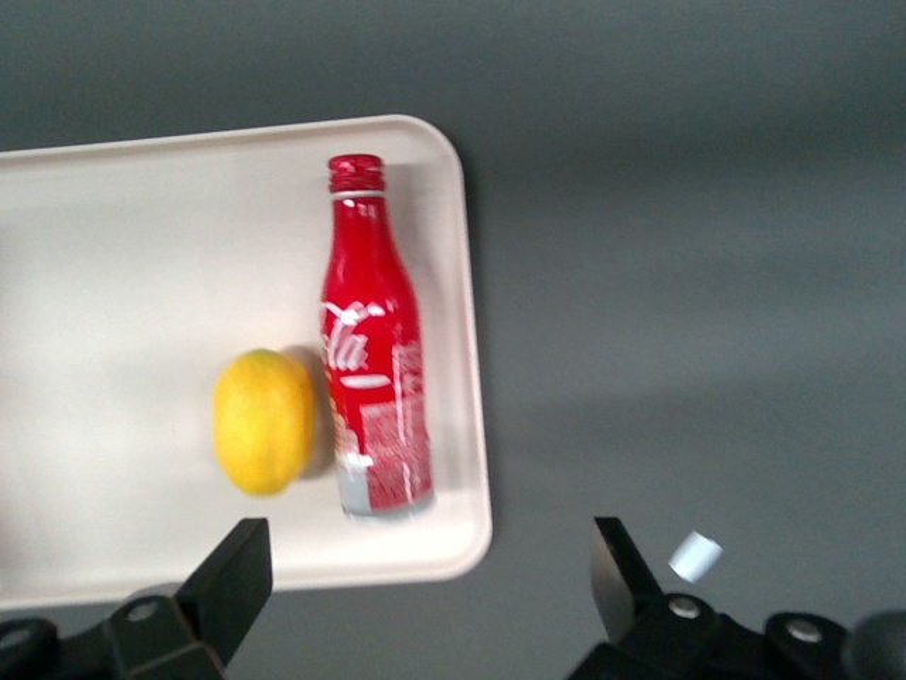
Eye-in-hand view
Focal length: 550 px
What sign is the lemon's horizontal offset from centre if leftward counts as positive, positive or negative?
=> positive
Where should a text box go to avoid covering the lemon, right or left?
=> right
